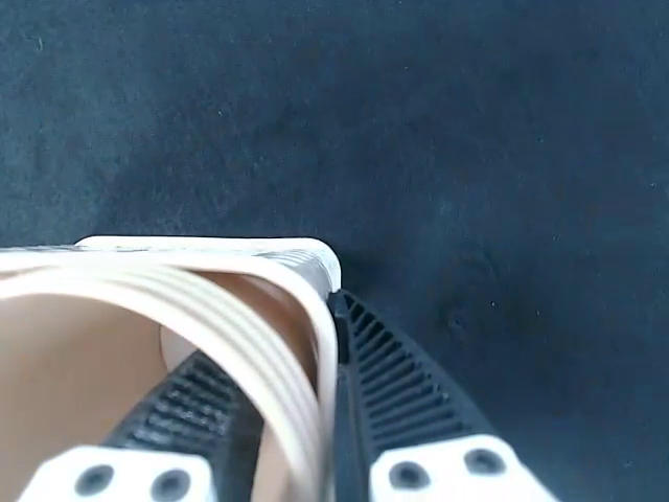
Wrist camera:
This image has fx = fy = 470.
the spot at pixel (368, 261) range from camera ... 9.5 in.
the spot at pixel (656, 116) camera distance ... 9.3 in.
the spot at pixel (627, 303) depth from viewpoint ... 9.4 in.
the spot at pixel (368, 261) to the spot at pixel (201, 235) straight line ... 3.4 in.
the spot at pixel (651, 204) camera distance ... 9.3 in.
the spot at pixel (646, 176) camera distance ... 9.3 in.
